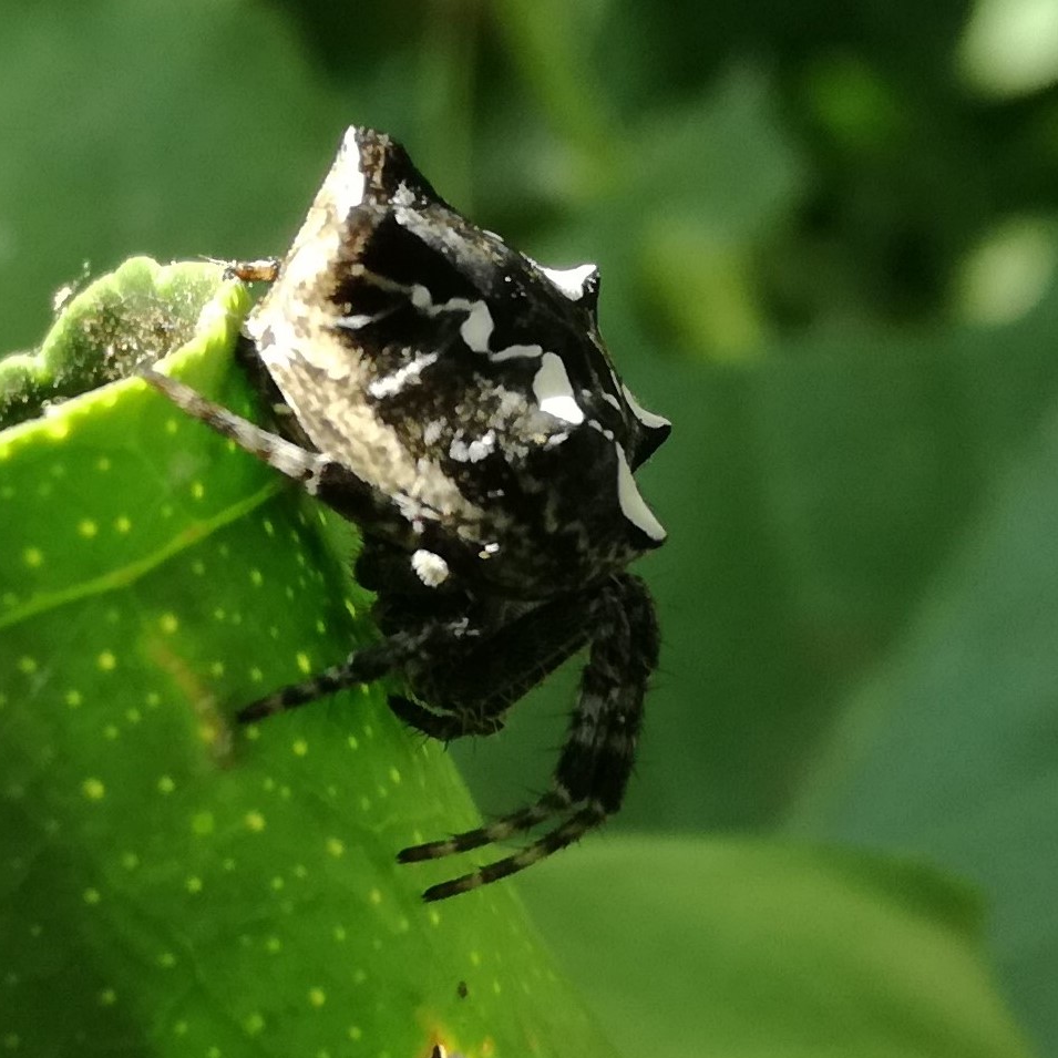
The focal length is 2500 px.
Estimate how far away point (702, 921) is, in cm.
4.8
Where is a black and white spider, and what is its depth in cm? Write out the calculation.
Position in the image: (462, 474)
Endpoints: (347, 134), (583, 833)
Apparent size = √((583 − 347)² + (833 − 134)²) = 738 px
True size ≈ 1.3 cm
Distance = focal length × true size ÷ apparent size = 2500 × 1.3 ÷ 738 = 4.4 cm
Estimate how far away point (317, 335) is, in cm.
4.3
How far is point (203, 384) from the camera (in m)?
0.03
